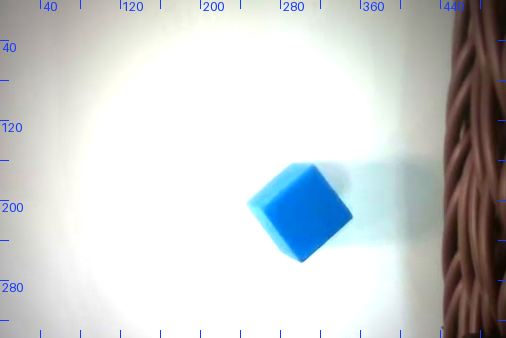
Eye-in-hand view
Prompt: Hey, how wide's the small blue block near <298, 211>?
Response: Approximately 3.5 cm.

